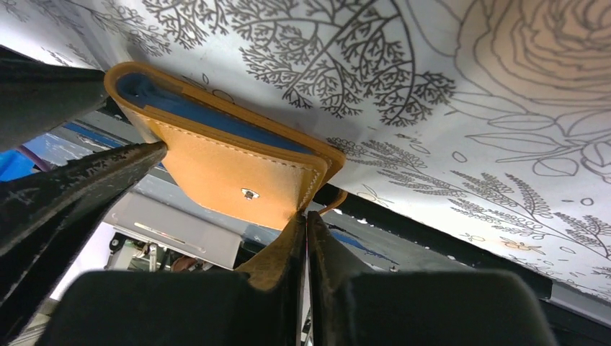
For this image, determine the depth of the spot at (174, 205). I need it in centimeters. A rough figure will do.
49 cm
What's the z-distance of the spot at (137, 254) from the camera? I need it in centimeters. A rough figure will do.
86 cm
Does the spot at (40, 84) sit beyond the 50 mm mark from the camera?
yep
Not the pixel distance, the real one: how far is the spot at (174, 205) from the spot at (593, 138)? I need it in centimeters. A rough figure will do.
51 cm
